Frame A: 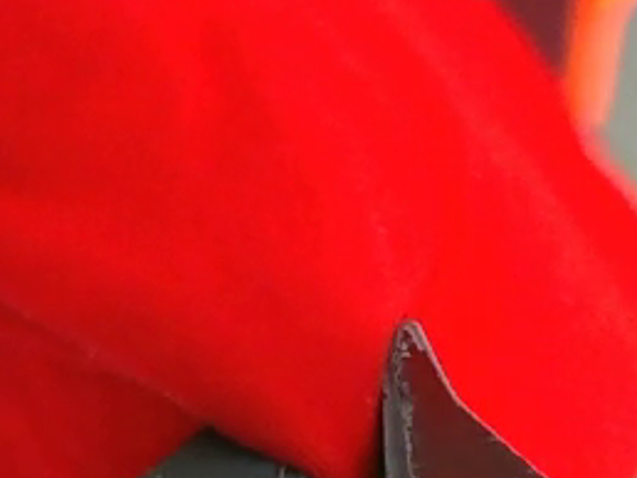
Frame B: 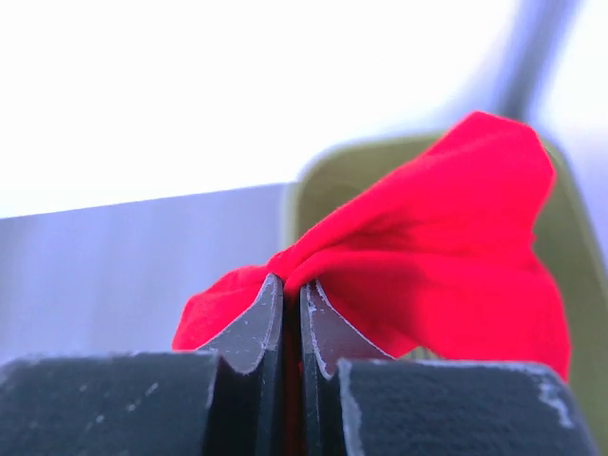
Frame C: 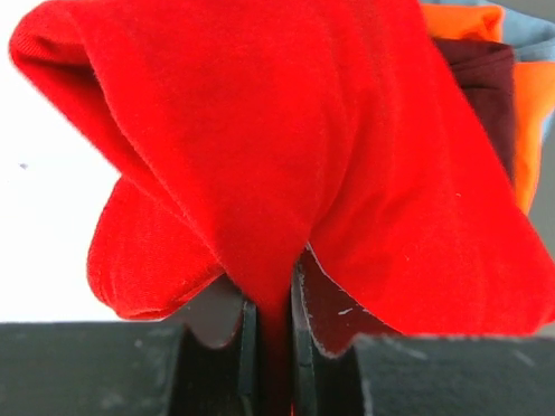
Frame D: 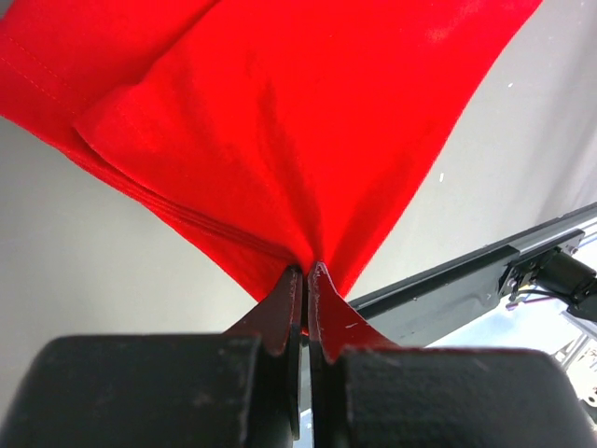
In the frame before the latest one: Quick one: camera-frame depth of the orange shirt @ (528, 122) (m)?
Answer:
about 0.236 meters
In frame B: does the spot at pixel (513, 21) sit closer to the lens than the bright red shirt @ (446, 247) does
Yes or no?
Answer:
no
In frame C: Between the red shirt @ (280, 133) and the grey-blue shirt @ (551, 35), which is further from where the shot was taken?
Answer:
the grey-blue shirt
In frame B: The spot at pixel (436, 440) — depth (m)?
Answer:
about 0.030 meters
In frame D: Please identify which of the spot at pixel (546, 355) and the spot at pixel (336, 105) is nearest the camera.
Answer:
the spot at pixel (546, 355)
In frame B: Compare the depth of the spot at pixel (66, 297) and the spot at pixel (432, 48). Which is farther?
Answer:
the spot at pixel (66, 297)
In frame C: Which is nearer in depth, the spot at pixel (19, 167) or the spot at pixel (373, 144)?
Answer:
the spot at pixel (373, 144)
